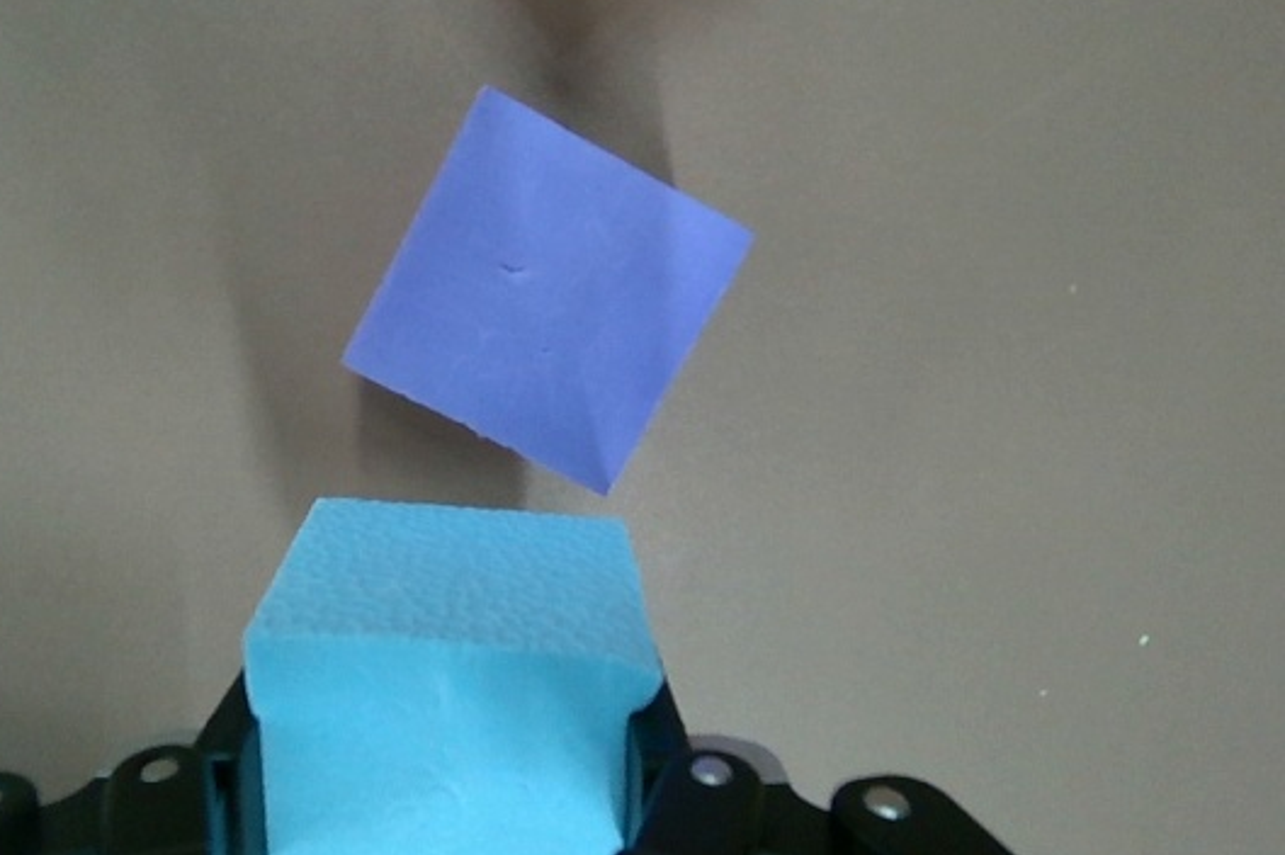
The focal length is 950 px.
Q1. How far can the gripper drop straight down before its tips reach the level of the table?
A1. The tips are 9.2 centimetres up.

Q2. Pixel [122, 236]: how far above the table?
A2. It's 0.0 centimetres up.

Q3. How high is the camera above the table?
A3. It's 23.9 centimetres up.

